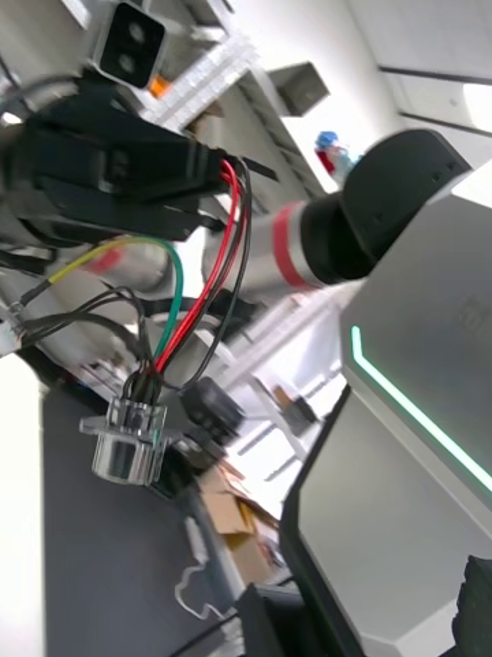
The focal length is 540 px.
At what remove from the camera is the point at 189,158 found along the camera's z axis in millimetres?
290

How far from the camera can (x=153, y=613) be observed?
2.123 metres

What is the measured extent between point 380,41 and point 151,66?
4.127 m

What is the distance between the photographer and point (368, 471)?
0.307 metres

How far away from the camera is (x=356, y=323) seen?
1.171 ft

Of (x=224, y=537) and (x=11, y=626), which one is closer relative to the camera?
(x=11, y=626)

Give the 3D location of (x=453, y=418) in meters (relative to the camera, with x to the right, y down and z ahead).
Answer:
(0.100, 0.043, 0.259)

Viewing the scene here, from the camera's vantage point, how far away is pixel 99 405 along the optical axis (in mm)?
3178

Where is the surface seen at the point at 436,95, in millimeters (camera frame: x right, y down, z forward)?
(1330, -1630, 3763)

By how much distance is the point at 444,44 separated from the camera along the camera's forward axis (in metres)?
3.455

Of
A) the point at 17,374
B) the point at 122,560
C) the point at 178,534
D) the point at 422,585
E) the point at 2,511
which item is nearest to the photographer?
the point at 422,585

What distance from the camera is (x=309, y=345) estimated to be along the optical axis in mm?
3542

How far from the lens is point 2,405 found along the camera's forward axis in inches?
33.77

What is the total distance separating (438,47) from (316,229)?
3.656 metres

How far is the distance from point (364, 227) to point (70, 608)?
1756mm

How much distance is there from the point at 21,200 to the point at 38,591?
52.8 centimetres

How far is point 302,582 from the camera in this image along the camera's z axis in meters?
0.328

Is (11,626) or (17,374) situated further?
(17,374)

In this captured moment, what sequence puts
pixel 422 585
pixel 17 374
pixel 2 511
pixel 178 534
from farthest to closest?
pixel 178 534 → pixel 17 374 → pixel 2 511 → pixel 422 585

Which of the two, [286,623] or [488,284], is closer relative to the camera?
[488,284]

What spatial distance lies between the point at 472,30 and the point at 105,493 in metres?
3.323

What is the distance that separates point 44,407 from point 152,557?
2.867ft

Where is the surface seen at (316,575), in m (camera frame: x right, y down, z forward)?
(0.041, 0.144, 0.310)
